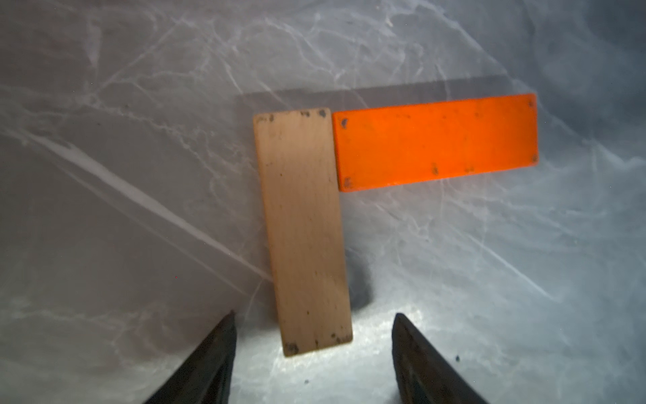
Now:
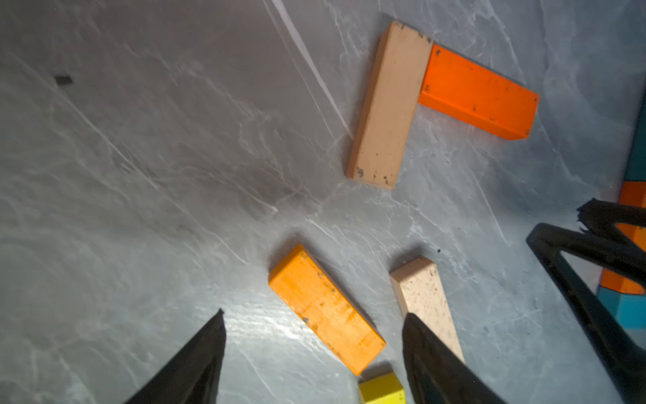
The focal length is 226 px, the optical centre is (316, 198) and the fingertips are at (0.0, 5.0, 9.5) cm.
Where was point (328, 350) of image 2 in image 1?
out of view
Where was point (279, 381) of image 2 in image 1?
out of view
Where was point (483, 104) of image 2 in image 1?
[448, 156]
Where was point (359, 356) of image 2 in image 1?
out of view
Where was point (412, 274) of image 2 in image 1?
out of view
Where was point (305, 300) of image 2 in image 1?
out of view
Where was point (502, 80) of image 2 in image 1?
[465, 106]
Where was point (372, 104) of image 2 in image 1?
[272, 246]
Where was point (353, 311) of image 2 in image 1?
out of view
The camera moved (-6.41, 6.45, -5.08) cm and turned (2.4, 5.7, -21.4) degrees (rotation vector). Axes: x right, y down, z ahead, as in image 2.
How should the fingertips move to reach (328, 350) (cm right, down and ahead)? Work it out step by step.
Same point in image 1: out of view, so can't triangulate
Depth by eye ≈ 15.9 cm
Right of the camera ≈ 0.9 cm
Down from the camera ≈ 10.0 cm
From the fingertips = (right, down, depth) - fingertips = (0.9, 10.0, 15.9) - (0.0, 5.0, 9.5) = (0.9, 5.0, 6.4) cm
Between the fingers? no
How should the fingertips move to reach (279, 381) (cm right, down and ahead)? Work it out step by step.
Same point in image 1: out of view, so can't triangulate
Depth by eye ≈ 15.4 cm
Right of the camera ≈ -2.5 cm
Down from the camera ≈ 11.7 cm
From the fingertips = (right, down, depth) - fingertips = (-2.5, 11.7, 15.4) - (0.0, 5.0, 9.5) = (-2.5, 6.7, 5.9) cm
Between the fingers? no
